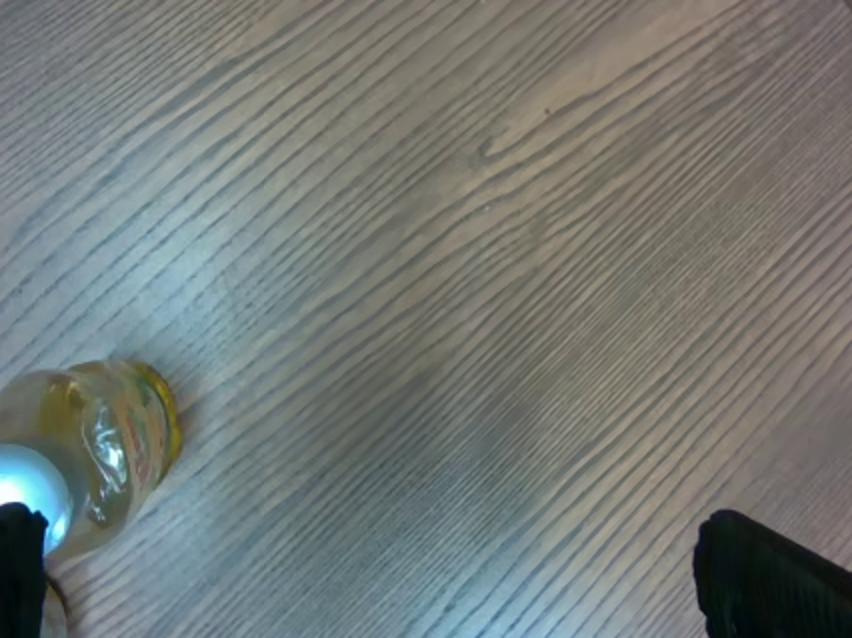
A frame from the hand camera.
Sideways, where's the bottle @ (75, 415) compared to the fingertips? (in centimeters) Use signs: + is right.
-10.3

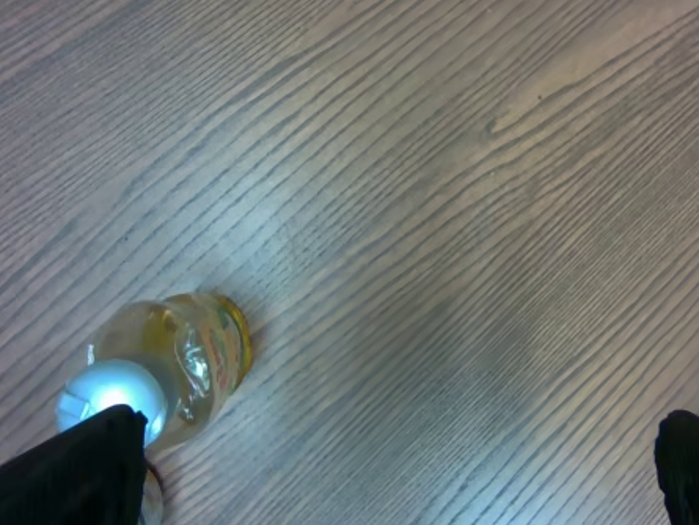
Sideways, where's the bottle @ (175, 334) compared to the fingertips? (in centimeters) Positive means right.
-10.2

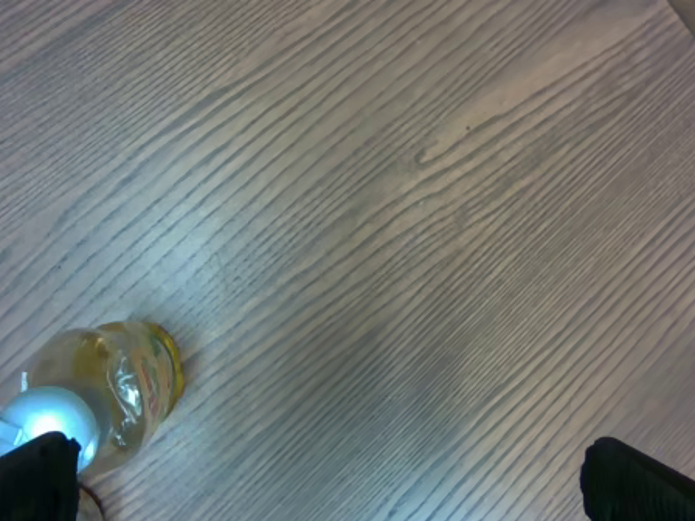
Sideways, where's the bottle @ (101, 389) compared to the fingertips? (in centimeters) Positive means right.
-8.8

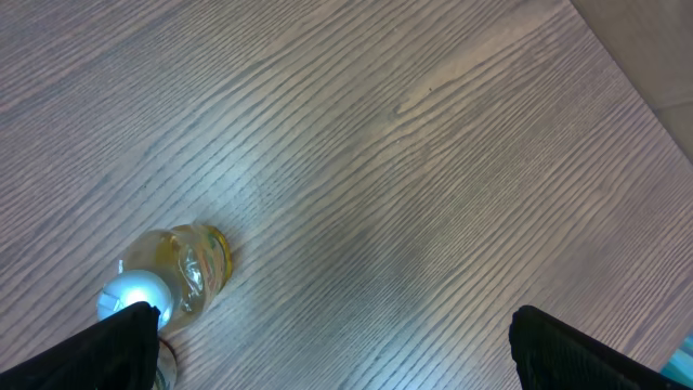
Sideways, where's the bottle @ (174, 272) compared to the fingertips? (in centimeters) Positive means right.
-8.8

